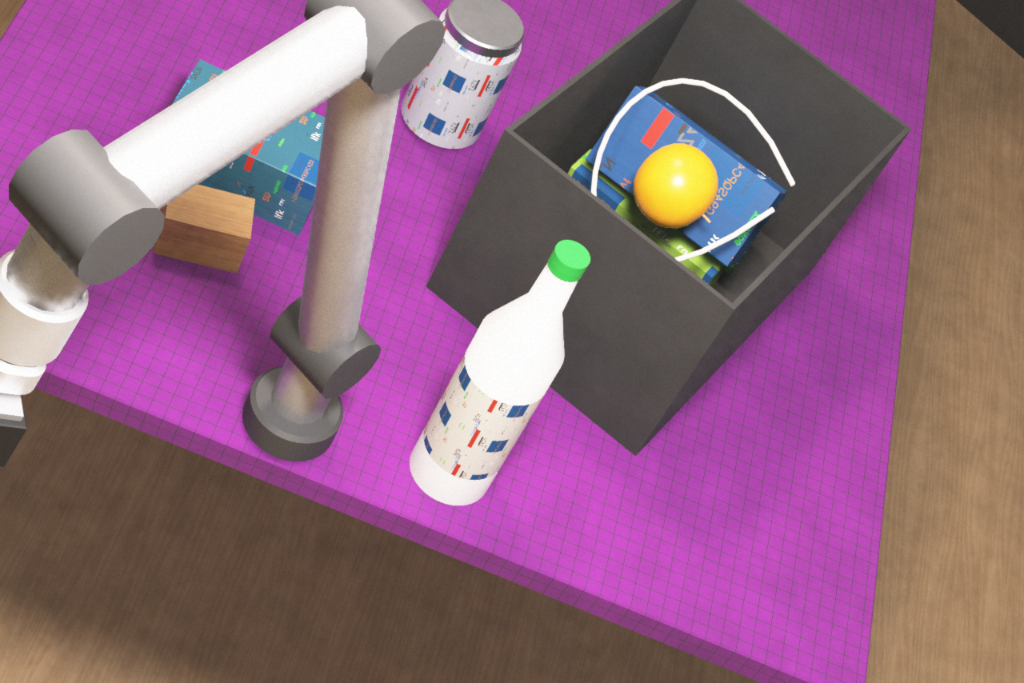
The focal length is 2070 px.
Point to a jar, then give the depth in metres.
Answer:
(464,73), 2.046 metres

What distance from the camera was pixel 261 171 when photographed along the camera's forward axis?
193.4cm

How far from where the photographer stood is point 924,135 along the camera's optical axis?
3.92m

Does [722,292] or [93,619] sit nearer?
[722,292]

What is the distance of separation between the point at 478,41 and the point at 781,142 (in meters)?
0.35

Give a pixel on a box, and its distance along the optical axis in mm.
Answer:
(732, 171), 1974 mm

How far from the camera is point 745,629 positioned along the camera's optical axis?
6.127 ft

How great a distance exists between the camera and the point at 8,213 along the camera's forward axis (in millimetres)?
1868

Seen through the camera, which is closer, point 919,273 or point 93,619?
point 93,619

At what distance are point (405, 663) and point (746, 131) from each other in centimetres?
95.3

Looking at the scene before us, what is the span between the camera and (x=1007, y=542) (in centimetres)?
330.0

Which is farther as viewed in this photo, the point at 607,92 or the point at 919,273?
the point at 919,273

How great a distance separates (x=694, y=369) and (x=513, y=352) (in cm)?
22.9

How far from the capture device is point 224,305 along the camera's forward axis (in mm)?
1890

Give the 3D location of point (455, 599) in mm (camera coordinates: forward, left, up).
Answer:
(2844, 77, -354)

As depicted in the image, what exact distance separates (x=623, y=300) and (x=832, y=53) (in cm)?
74.6

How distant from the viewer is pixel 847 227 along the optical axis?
2282 millimetres

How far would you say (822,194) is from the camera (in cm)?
215.3

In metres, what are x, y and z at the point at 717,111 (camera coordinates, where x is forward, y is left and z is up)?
(2.174, -0.215, 0.241)
